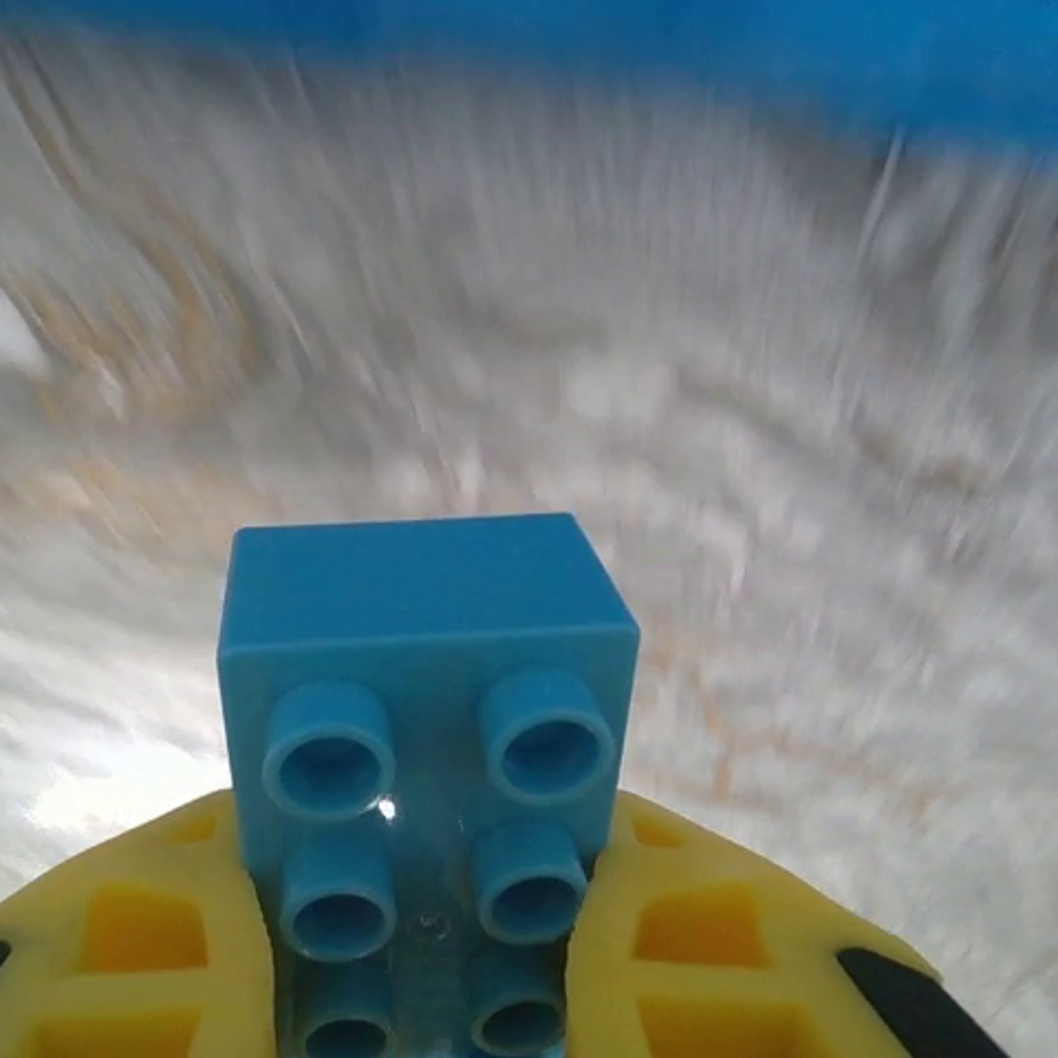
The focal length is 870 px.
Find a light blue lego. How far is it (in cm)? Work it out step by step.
Location: (426, 677)
Endpoints: (236, 799), (615, 781)
Size in the image = √((615 - 236)² + (799 - 781)²) = 379 px
True size ≈ 3.2 cm
Distance = focal length × true size / size in the image = 870 × 3.2 / 379 = 7.3 cm
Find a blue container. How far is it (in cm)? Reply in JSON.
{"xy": [990, 71], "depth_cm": 17.6}
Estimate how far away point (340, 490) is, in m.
0.187
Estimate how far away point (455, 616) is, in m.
0.070
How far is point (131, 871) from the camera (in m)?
0.072
